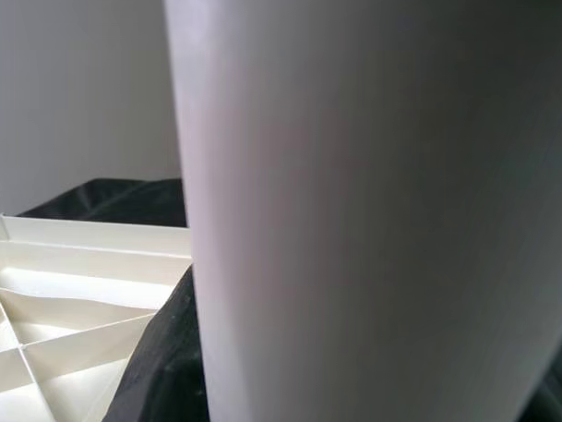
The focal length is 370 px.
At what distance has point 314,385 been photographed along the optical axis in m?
0.056

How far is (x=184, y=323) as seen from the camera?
0.210 ft

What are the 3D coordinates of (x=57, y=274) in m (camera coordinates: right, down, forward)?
(-0.187, 0.053, 0.307)

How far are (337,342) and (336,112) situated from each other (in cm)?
3.1

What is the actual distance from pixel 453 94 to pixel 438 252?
1.9 cm

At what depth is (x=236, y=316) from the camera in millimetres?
55

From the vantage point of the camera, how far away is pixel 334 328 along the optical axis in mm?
51

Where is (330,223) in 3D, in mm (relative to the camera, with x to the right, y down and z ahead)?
(6, 1, 46)

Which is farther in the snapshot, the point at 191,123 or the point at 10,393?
the point at 10,393

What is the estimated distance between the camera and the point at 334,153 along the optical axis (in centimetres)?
4.3

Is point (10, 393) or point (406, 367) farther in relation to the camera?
point (10, 393)

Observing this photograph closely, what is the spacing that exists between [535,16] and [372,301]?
0.037 metres

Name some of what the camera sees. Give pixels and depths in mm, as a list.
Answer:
- leg (372, 212): 45 mm

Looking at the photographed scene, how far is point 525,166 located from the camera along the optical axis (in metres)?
0.043

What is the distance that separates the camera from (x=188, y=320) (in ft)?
0.212

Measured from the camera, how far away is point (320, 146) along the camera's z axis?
0.140 feet

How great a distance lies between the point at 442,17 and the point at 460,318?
38 millimetres
